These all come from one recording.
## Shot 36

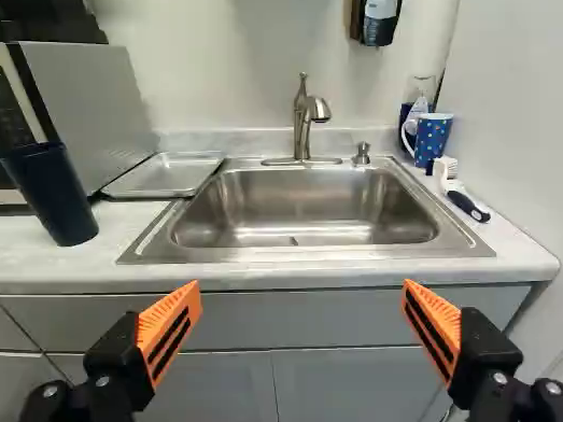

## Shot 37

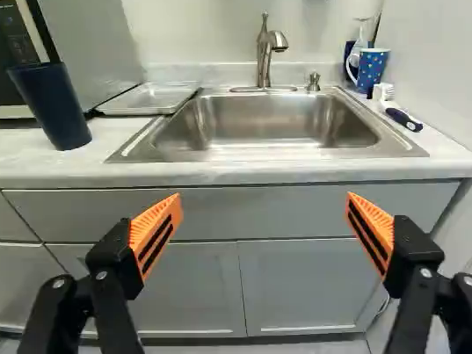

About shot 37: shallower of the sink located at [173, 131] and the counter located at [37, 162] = counter
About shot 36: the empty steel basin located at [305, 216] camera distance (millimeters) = 866
